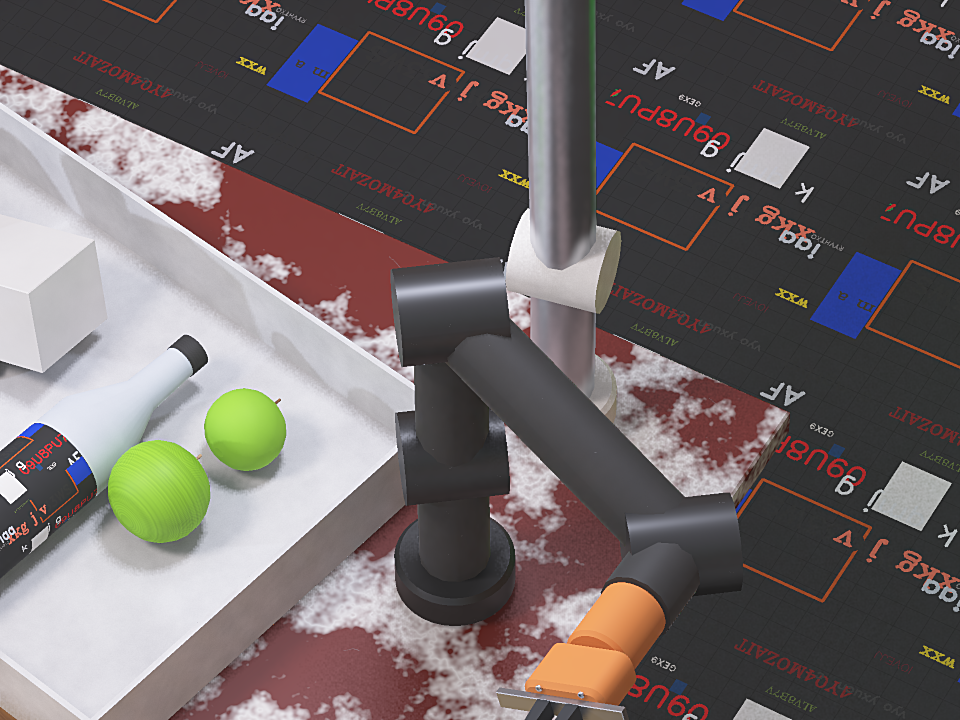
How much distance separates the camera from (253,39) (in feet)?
14.369

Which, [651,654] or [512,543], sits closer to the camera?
[512,543]

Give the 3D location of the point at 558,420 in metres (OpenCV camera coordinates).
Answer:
(0.056, 0.043, 2.863)

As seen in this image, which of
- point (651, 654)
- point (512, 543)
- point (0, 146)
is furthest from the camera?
point (651, 654)

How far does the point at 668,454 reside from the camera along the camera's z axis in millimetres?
3243

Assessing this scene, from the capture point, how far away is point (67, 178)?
11.087ft

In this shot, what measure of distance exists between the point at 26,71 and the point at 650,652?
3.307 feet

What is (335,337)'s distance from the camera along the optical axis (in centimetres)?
322.5

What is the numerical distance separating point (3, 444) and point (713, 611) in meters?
0.902

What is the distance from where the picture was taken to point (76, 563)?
124.97 inches

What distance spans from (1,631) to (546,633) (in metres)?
0.423

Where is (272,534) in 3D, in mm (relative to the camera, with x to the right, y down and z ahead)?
(-164, 138, 3191)

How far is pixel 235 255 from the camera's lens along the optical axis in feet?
11.091

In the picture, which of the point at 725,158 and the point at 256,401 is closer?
the point at 256,401

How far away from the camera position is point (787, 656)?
3858 millimetres

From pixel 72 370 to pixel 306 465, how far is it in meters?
0.218

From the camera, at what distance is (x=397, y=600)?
315.4 centimetres

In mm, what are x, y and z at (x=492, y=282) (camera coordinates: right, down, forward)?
(9, -55, 2868)

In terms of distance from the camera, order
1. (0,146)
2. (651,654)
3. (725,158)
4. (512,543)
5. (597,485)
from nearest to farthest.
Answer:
(597,485)
(512,543)
(0,146)
(651,654)
(725,158)

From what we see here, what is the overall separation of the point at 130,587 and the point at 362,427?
239 mm

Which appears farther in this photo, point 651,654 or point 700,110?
point 700,110

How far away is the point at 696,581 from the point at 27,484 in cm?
58.1

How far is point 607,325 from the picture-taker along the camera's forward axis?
412.0 centimetres
